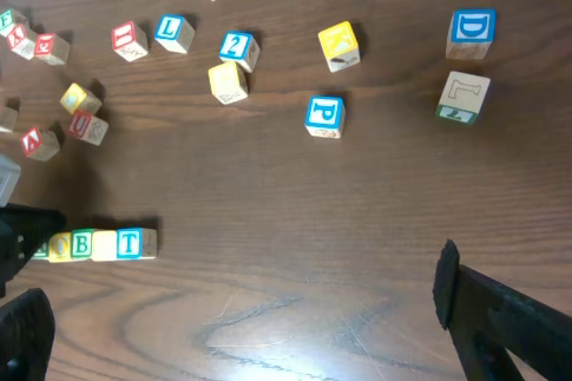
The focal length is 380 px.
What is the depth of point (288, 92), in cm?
39.3
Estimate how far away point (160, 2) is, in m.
0.481
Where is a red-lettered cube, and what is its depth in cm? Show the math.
Position in the image: (87, 129)
Edges: (72, 121), (104, 135)
Apparent size = sqrt((104 - 72)^2 + (135 - 121)^2) = 35 px
Real size: about 3.9 cm
Depth = focal length * real size / apparent size = 380 * 3.9 / 35 = 42.3 cm
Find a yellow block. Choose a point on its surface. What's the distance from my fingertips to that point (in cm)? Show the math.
Where the fingertips would meet: at (233, 309), depth: about 9.5 cm
Yellow block: at (339, 44), depth: about 35.2 cm
Forward = object depth - fingertip depth = 35.2 - 9.5 = 25.7 cm
Right of the fingertips: about 9.6 cm
Down from the fingertips: about -14.9 cm
Straight-line distance = sqrt(forward^2 + right^2 + down^2) = sqrt(25.7^2 + 9.6^2 + (-14.9)^2) = 31.2 cm
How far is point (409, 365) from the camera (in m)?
0.304
